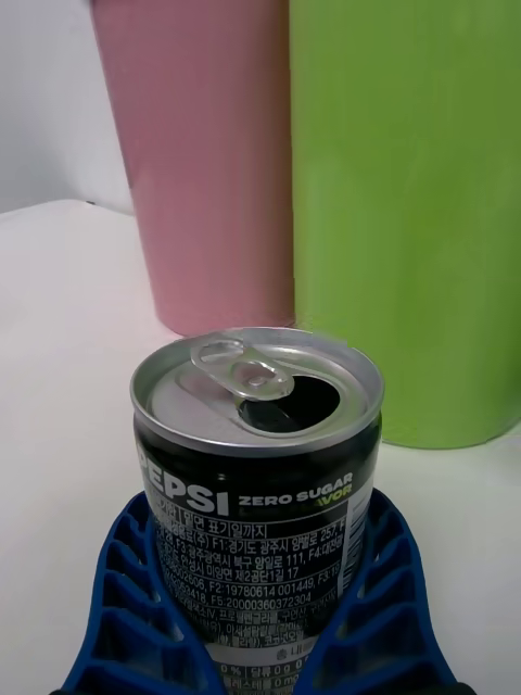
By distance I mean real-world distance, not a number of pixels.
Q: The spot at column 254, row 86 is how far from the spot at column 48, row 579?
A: 265 mm
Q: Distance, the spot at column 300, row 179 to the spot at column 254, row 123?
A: 63 mm
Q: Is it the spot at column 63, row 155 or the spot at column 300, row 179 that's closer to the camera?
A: the spot at column 300, row 179
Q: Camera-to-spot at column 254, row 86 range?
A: 233 mm
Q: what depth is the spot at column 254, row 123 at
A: 244 mm
